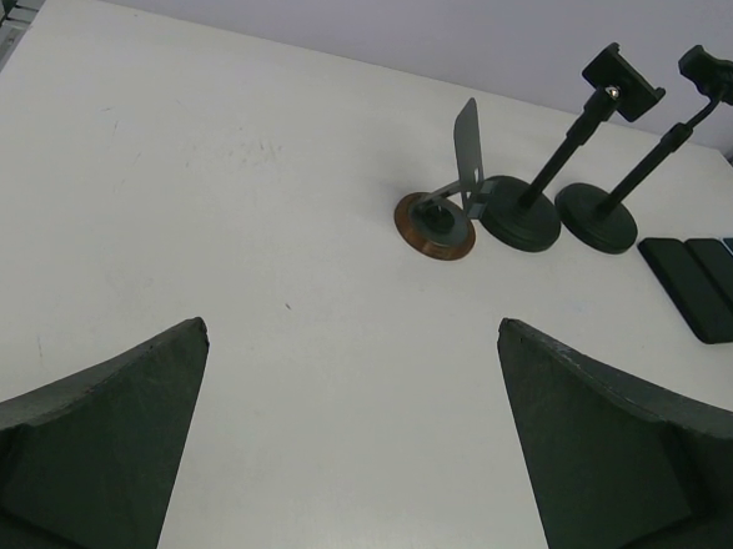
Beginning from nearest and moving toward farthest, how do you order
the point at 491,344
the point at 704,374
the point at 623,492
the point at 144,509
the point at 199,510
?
the point at 623,492 < the point at 144,509 < the point at 199,510 < the point at 491,344 < the point at 704,374

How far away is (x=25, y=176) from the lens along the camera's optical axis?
417mm

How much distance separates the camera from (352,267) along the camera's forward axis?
46.9cm

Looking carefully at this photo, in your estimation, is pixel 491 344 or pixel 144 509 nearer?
pixel 144 509

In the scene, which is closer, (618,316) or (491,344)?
(491,344)

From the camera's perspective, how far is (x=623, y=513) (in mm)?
80

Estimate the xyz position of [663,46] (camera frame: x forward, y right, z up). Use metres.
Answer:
(0.732, 0.445, 0.341)

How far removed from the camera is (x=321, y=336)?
0.414 metres

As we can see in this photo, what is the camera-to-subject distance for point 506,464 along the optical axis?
1.297 ft

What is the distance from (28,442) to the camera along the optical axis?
6.9 cm

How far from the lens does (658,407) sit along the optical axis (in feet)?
0.267

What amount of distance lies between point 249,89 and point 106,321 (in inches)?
13.51

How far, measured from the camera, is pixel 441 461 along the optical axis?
15.00 inches

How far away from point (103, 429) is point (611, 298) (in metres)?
0.570

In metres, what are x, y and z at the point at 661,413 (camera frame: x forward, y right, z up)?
(0.077, 0.046, -0.022)

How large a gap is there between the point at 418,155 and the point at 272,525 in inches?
17.42

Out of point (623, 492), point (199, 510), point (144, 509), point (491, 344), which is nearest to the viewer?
point (623, 492)

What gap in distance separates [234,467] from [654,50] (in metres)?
0.812

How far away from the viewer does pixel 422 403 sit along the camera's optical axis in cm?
40.6

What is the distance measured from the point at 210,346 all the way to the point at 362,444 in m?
0.139

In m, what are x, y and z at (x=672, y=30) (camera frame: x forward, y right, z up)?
(0.713, 0.446, 0.356)

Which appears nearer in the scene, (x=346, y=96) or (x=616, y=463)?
(x=616, y=463)

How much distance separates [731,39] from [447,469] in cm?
78.2
